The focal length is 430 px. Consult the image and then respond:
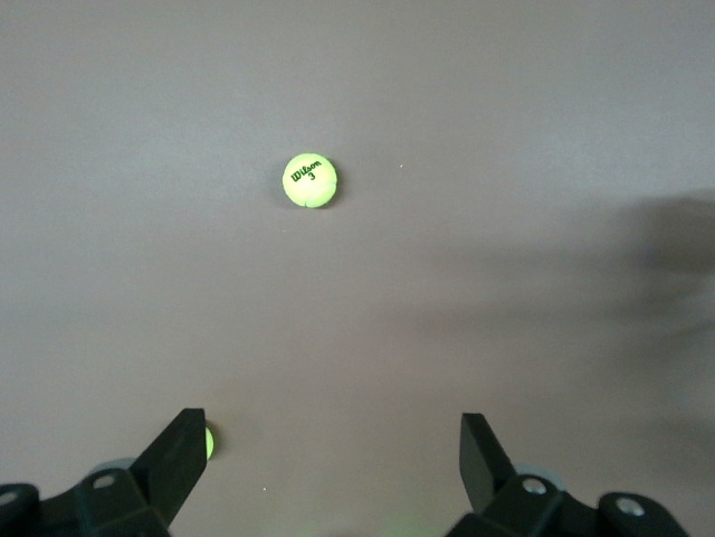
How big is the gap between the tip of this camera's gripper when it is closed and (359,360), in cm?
47.0

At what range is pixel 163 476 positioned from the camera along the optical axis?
0.12m

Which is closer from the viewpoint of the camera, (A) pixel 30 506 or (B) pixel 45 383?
(A) pixel 30 506

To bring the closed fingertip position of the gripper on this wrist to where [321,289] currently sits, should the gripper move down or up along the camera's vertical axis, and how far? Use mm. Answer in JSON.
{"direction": "up", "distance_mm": 40}

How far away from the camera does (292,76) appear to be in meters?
0.56

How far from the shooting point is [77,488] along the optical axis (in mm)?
104

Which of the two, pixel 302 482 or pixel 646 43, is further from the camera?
pixel 302 482

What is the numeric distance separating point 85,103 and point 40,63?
73mm

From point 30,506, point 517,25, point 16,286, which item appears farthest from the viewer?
point 16,286

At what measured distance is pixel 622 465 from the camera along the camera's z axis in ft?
2.14

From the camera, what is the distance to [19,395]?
64.2 cm

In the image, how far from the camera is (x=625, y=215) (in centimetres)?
59.2

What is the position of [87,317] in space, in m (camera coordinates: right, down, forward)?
(-0.395, 0.063, 0.621)

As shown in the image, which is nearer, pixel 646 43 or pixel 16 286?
pixel 646 43

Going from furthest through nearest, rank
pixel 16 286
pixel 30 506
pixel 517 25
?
pixel 16 286
pixel 517 25
pixel 30 506

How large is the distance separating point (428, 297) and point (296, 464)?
326 mm

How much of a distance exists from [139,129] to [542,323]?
620 mm

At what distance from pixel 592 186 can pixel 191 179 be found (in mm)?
546

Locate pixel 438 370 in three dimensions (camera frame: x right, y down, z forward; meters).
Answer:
(0.113, 0.142, 0.631)

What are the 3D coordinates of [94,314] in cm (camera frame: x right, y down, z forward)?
(-38.5, 6.0, 62.1)

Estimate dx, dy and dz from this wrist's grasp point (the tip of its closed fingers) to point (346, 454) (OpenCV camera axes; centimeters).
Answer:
(-1.1, 21.2, 49.0)

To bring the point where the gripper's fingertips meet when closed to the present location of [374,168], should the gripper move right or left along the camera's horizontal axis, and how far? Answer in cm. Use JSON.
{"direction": "right", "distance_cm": 2.9}

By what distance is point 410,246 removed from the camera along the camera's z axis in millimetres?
601

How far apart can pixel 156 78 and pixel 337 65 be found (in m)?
0.24

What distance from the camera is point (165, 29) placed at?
55.7 cm

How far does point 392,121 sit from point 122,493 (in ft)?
1.79

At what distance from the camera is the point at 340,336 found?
2.046 ft
